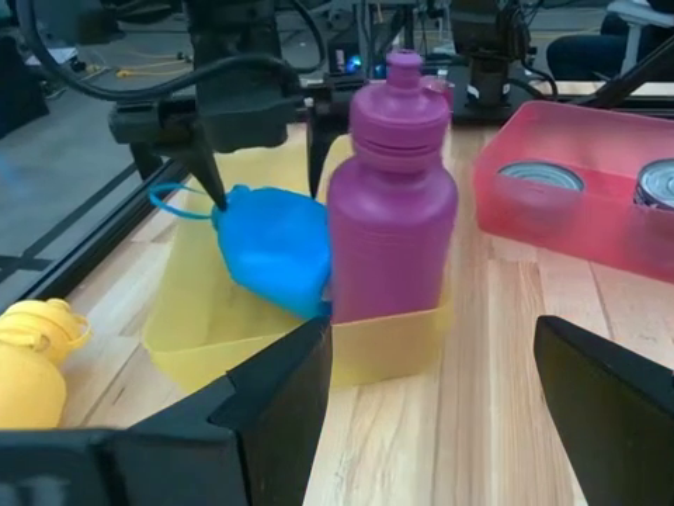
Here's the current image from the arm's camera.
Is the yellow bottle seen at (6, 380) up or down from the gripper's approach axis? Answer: down
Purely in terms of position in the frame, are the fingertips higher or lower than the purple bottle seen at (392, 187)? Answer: lower
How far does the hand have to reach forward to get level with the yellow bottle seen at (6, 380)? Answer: 0.119 metres
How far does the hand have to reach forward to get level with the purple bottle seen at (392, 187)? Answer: 0.137 metres
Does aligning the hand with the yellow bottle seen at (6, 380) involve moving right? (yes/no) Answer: no
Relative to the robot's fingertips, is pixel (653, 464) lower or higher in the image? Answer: lower
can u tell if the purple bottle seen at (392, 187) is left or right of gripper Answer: left
